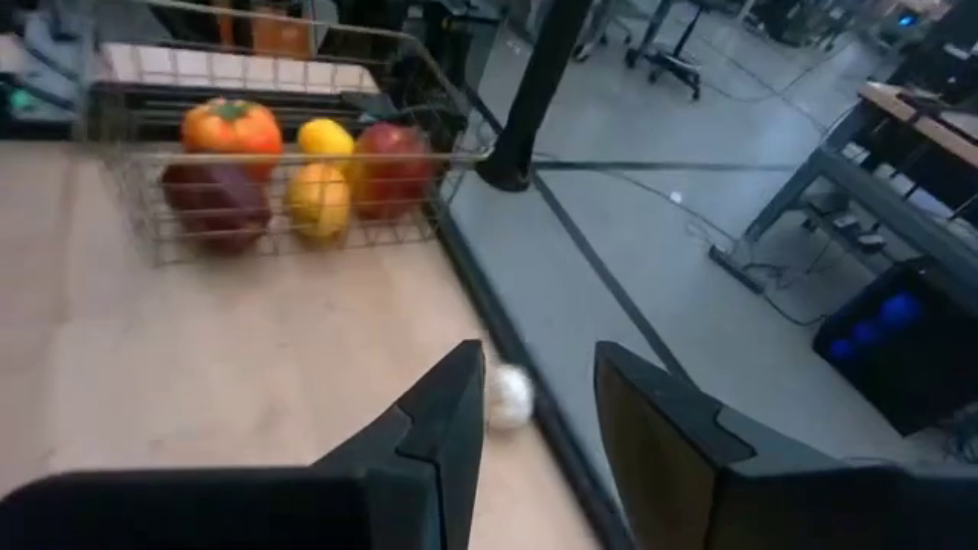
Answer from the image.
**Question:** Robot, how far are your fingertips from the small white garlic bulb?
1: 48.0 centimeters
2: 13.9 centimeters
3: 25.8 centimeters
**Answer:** 3: 25.8 centimeters

